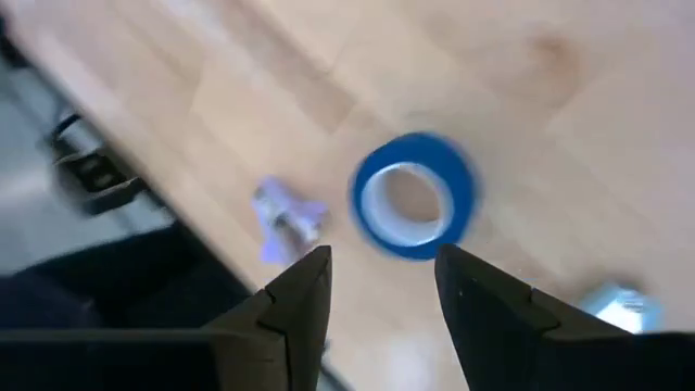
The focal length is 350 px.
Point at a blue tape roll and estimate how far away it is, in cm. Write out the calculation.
Position in the image: (420, 152)
Opposite edges: (363, 230), (465, 165)
Apparent span = √((465 - 363)² + (230 - 165)²) = 121 px
Real span ≈ 6.2 cm
Distance from the camera = focal length · real span / apparent span = 350 · 6.2 / 121 = 17.9 cm
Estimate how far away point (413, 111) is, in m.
0.182
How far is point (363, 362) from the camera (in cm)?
27.1
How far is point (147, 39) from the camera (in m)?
0.264
